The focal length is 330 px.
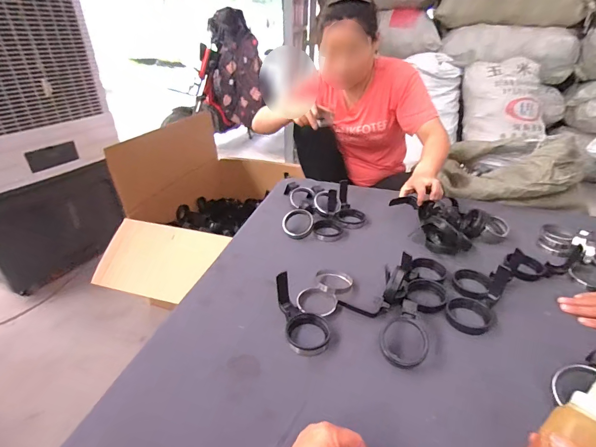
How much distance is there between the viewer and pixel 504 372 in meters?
0.493

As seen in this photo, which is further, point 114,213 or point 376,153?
point 114,213

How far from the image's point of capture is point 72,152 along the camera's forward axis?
120.6 centimetres

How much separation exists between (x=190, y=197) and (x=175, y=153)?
18.9 cm

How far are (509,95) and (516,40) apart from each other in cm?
42.3

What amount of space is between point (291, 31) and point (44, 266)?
1.676 meters

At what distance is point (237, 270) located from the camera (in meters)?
0.652

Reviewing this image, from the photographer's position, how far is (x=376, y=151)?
1.163 meters

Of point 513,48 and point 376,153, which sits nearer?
point 376,153

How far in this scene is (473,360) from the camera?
0.509 metres

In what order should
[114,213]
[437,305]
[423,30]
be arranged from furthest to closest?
[423,30] > [114,213] > [437,305]

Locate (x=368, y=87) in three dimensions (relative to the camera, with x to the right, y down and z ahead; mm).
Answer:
(225, -436, 1061)

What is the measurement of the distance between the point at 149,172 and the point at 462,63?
194.9 cm

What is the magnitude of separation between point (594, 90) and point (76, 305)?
9.318ft

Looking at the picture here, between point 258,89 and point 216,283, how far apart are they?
2028 mm

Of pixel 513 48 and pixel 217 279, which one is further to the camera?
pixel 513 48

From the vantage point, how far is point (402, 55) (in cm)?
236.0

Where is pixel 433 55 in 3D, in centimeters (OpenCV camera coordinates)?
(80.8, -100.5, 198.3)

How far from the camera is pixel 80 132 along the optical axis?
1217mm

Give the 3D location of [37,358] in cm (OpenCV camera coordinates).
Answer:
(-82.0, 42.6, 104.2)

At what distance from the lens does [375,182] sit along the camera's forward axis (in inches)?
48.85

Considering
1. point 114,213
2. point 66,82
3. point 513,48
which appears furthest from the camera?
point 513,48

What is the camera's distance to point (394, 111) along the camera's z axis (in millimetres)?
1048
